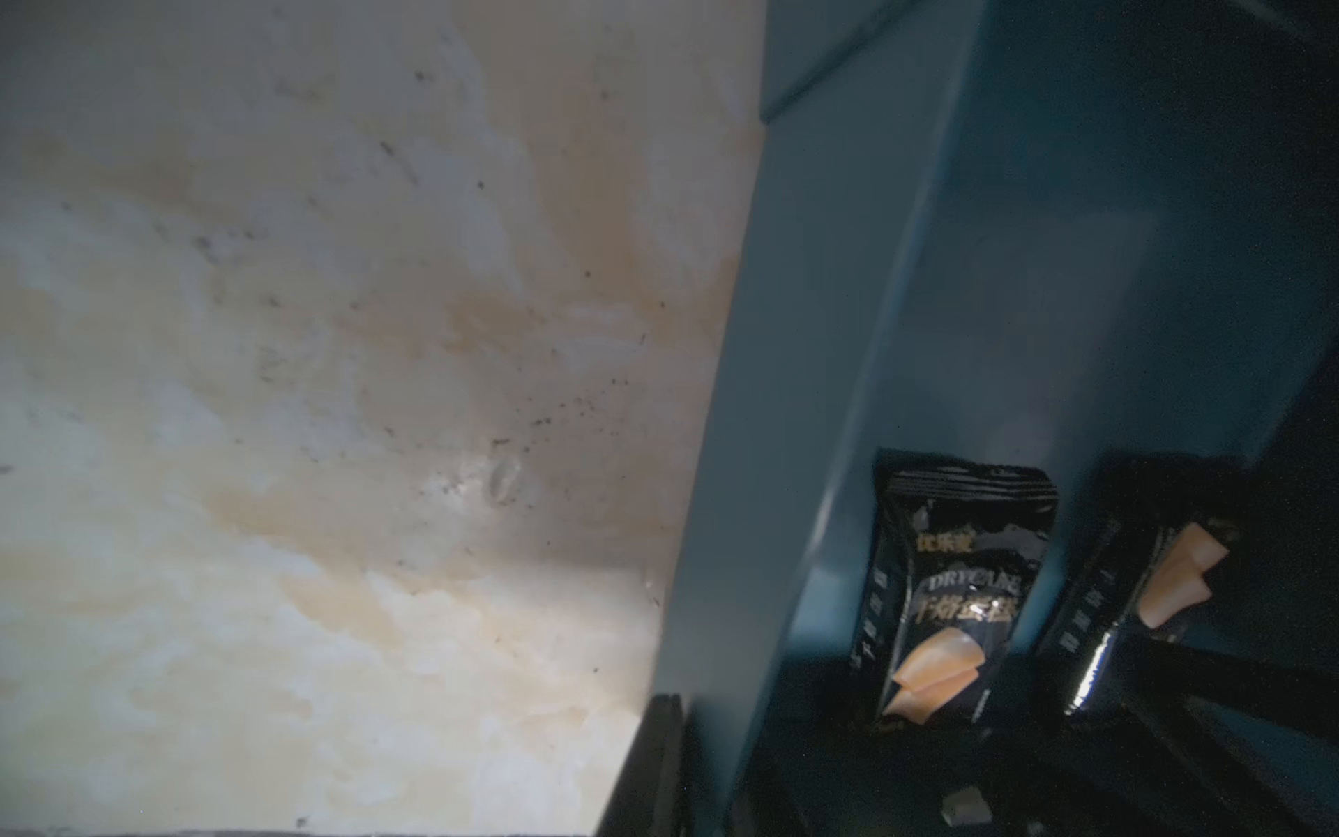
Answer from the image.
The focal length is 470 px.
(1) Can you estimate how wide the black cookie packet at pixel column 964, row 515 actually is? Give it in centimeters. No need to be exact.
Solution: 4 centimeters
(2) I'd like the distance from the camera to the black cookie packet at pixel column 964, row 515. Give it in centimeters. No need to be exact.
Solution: 12 centimeters
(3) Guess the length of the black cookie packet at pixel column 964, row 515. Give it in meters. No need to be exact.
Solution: 0.07 meters
